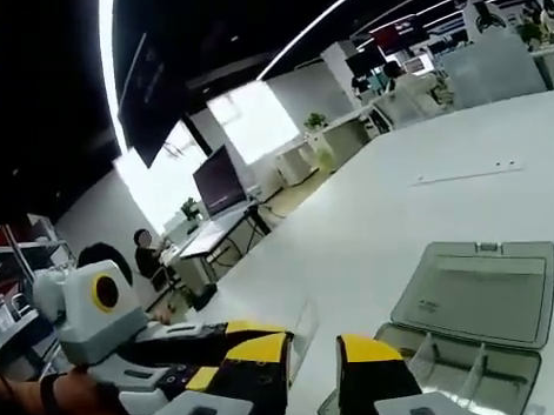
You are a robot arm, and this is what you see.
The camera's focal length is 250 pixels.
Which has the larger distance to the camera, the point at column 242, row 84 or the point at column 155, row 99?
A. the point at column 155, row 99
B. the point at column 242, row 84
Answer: B. the point at column 242, row 84
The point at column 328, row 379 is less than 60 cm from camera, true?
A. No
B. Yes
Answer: B. Yes
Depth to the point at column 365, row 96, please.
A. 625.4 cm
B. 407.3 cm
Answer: B. 407.3 cm
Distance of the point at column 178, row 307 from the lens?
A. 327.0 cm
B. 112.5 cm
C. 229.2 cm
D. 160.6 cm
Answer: A. 327.0 cm
